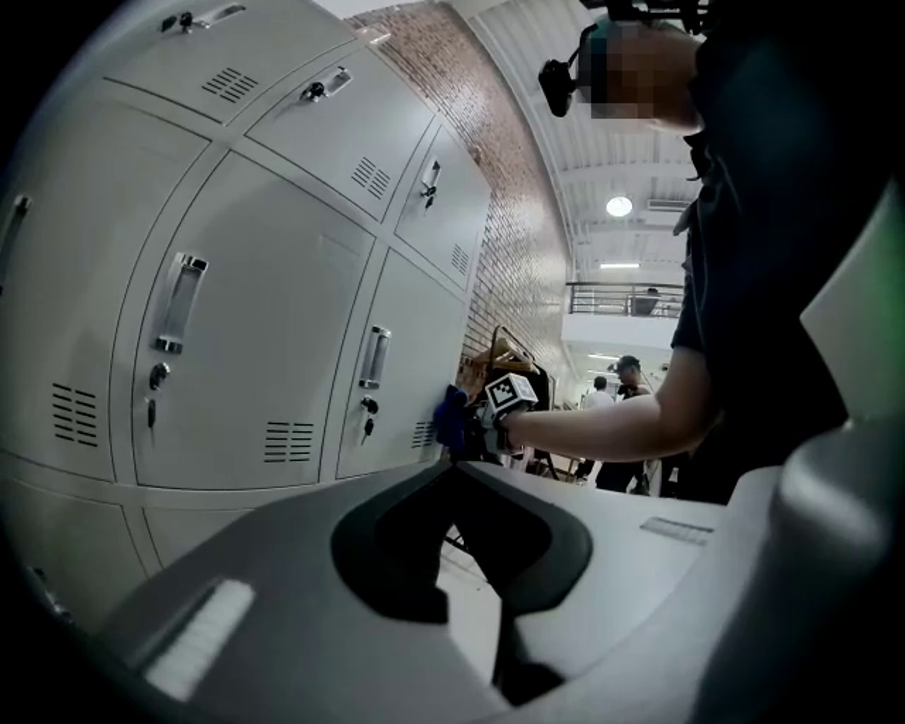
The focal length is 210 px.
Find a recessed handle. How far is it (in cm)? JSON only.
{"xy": [378, 345], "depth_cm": 36.1}
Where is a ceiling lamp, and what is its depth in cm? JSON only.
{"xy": [620, 204], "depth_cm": 316.3}
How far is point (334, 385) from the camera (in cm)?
30.1
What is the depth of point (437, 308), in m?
0.481
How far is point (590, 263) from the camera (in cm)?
465.4
